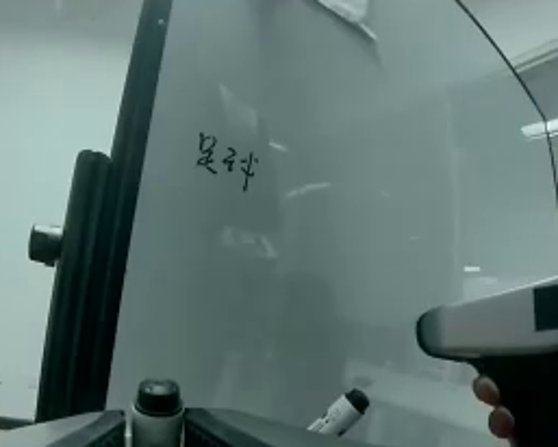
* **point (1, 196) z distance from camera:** 1.40 metres
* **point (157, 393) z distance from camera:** 0.09 metres
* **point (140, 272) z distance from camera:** 0.18 metres
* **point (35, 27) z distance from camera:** 1.64 metres
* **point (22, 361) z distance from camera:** 1.33 metres
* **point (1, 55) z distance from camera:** 1.48 metres
